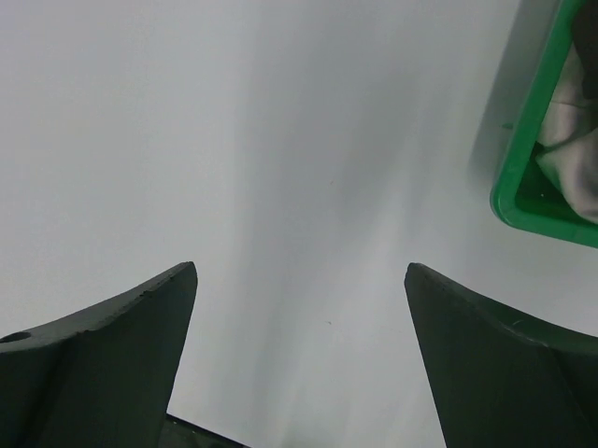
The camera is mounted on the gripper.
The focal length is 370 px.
How much distance lies between point <488, 63> and point <122, 389>, point to point, in millimetres?
Answer: 298 mm
Any idea how far point <129, 434> is from point <72, 381>, in millimetres?
Answer: 33 mm
I need to know: is point <122, 389> over 40 mm from the camera?
Answer: yes
quick q: point <72, 381> under 100 mm from the cam?
Answer: yes
